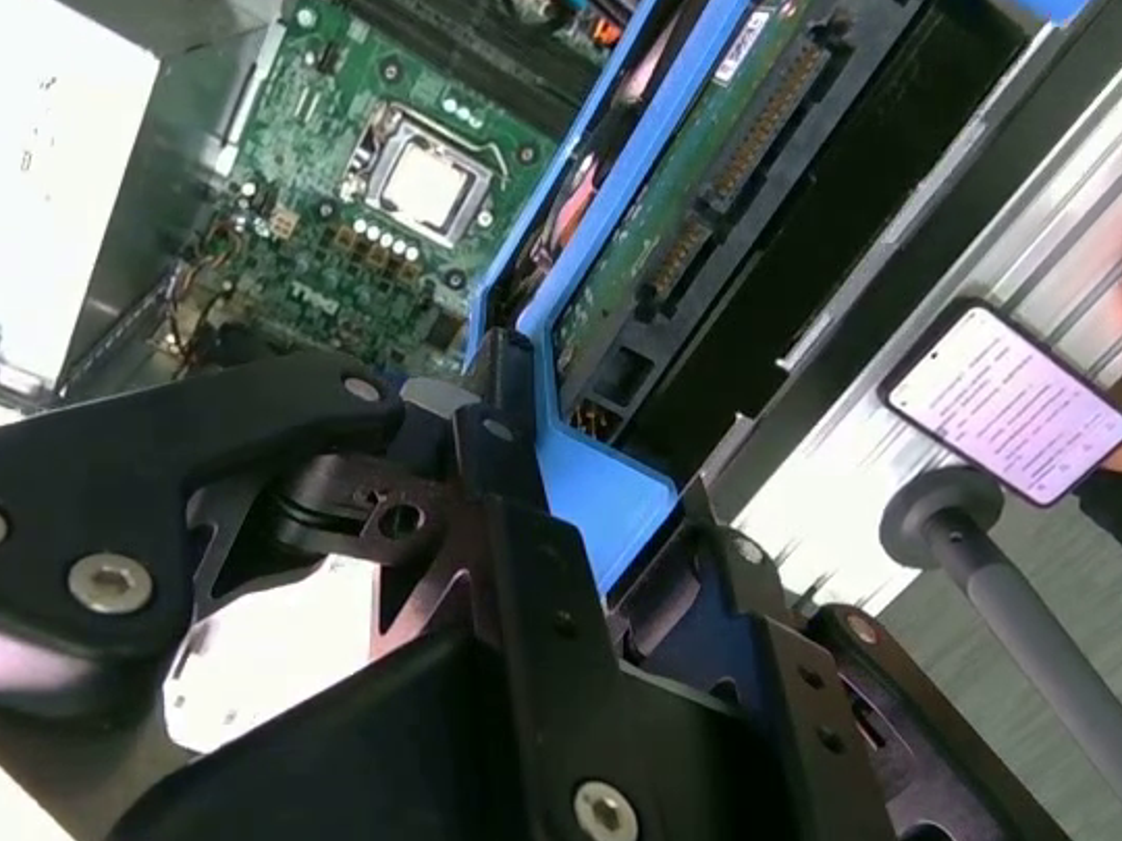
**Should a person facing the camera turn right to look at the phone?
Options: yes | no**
no

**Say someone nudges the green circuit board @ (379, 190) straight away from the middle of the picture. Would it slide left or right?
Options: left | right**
left

